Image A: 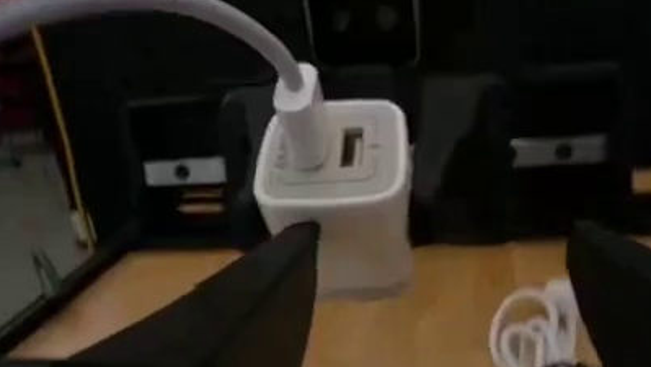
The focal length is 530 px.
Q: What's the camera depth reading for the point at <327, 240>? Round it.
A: 12cm
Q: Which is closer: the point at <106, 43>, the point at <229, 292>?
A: The point at <229, 292>
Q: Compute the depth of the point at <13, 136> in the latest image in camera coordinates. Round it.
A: 394cm
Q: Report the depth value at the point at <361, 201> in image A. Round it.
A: 11cm
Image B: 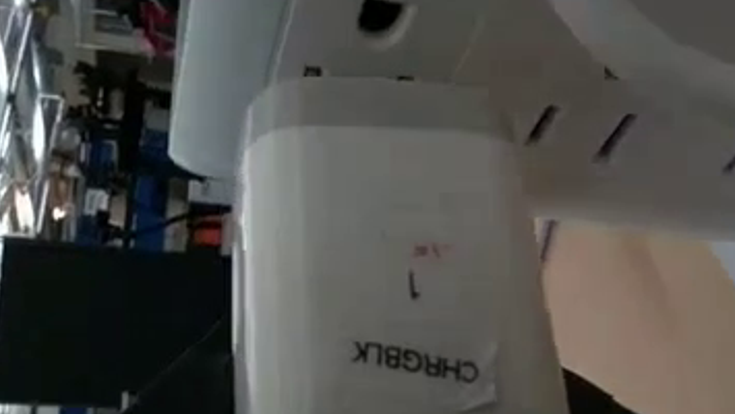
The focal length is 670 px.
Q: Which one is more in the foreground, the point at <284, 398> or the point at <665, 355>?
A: The point at <284, 398>
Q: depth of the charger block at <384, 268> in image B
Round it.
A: 7cm
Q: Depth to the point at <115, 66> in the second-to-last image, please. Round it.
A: 132cm
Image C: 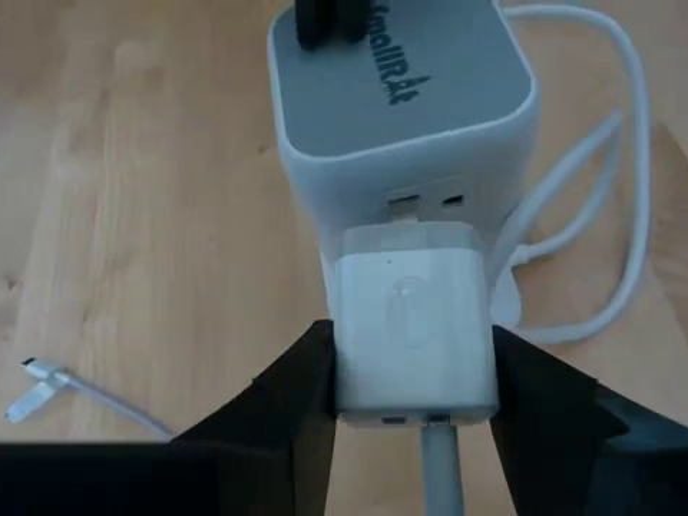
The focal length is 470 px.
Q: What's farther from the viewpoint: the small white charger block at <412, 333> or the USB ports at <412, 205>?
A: The USB ports
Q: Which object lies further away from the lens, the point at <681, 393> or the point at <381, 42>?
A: The point at <681, 393>
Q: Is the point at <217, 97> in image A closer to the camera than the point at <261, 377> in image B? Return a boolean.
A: False
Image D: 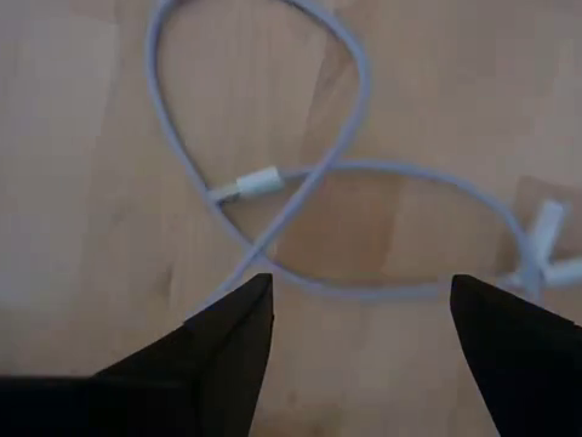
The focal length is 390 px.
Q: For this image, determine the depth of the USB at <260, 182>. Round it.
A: 16cm
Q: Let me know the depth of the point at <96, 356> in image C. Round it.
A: 26cm
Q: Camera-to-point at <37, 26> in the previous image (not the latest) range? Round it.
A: 42cm
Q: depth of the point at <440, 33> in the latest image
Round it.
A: 15cm
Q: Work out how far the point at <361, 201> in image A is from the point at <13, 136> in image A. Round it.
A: 441cm
